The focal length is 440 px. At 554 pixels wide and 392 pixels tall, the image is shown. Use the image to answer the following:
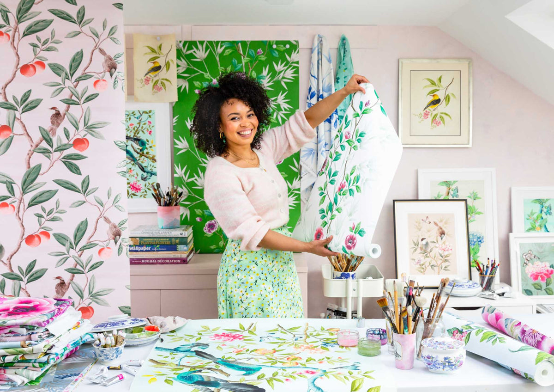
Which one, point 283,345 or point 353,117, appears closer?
point 283,345

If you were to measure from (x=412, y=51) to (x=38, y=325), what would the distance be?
283cm

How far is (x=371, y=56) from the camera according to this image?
3.12m

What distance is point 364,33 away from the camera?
3.09m

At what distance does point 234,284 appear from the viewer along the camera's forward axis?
1993 millimetres

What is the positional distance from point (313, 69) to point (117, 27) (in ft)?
4.95

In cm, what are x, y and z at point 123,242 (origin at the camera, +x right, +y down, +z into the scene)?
(-67, 20, 194)

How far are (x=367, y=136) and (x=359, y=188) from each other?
0.73ft

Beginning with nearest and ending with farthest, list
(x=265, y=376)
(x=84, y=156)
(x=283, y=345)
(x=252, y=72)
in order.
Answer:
(x=265, y=376), (x=283, y=345), (x=84, y=156), (x=252, y=72)

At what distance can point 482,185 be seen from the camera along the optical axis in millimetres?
3174

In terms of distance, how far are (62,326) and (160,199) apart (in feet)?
5.62

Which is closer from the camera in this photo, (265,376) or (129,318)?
(265,376)

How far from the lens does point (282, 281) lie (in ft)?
6.75

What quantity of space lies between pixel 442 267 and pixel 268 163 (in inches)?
62.7

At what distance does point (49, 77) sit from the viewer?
183 cm

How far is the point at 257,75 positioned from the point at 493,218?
1952 millimetres

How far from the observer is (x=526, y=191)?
10.5ft

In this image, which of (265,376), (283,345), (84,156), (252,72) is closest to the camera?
(265,376)

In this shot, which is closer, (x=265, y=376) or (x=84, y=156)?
(x=265, y=376)

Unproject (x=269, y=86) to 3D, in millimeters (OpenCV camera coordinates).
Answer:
(-53, -765, 3100)

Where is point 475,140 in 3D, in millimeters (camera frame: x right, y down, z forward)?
(1427, -396, 3189)

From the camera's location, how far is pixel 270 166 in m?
2.20

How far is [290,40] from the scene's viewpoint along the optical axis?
3.07 m
